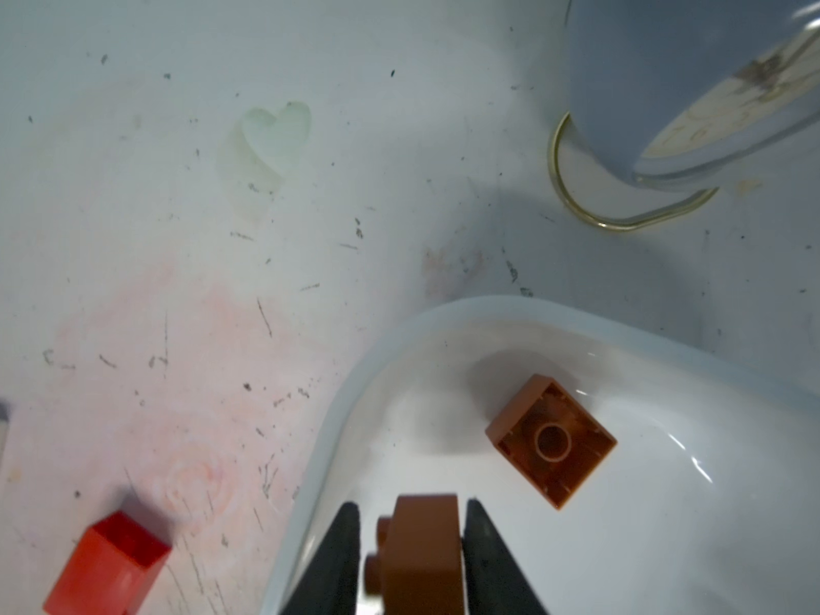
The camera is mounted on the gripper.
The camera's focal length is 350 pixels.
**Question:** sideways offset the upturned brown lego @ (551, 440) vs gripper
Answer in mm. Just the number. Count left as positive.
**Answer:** -56

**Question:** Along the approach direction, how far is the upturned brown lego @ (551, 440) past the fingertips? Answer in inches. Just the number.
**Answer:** 1.4

